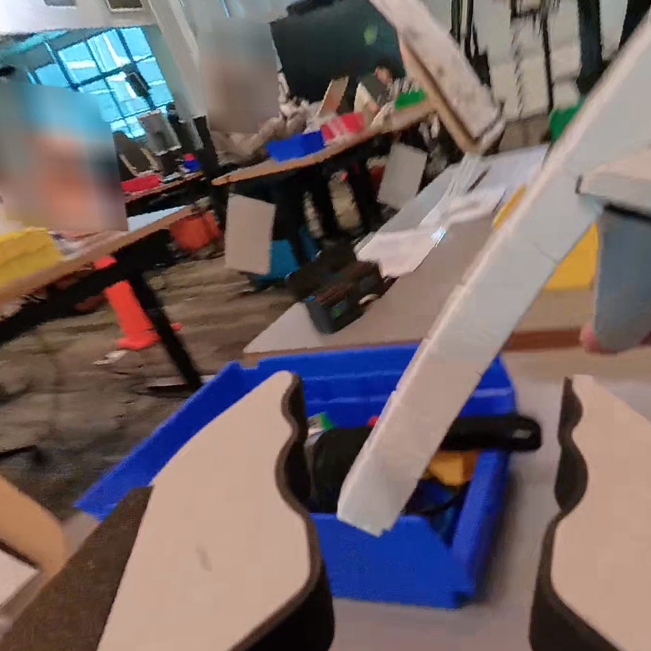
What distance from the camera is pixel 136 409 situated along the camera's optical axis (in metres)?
2.701

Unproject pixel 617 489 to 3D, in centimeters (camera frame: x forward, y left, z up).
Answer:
(7.6, -4.9, -2.7)

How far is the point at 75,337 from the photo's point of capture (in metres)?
4.244

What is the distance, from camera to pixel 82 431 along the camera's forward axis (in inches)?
105.14

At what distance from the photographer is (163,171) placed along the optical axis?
19.035ft

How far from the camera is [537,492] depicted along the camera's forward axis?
0.381 metres

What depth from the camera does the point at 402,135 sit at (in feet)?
15.820

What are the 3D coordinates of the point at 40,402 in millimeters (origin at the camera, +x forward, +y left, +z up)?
(3220, 1501, -475)

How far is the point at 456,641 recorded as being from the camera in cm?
29.4

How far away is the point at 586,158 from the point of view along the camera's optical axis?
14.0 centimetres

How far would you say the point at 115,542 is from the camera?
8.2 cm
